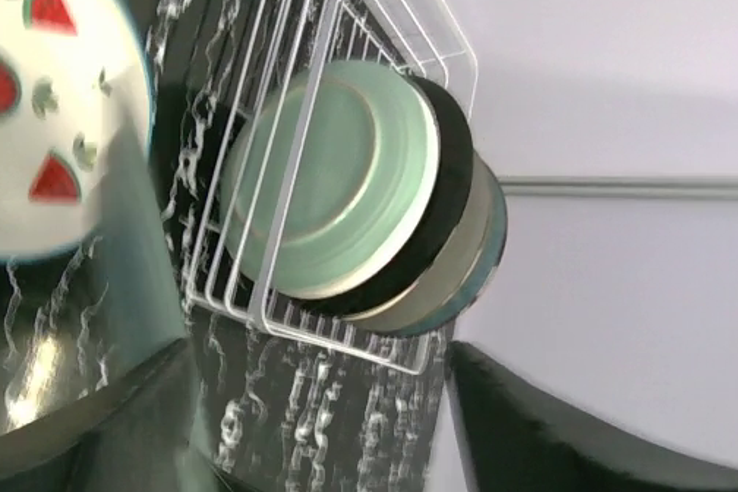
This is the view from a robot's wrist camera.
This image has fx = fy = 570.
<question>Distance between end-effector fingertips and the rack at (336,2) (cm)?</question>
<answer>37.9</answer>
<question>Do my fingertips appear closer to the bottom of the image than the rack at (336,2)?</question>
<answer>yes</answer>
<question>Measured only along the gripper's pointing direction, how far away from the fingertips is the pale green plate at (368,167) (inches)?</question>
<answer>9.2</answer>
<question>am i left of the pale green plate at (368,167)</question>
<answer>yes</answer>
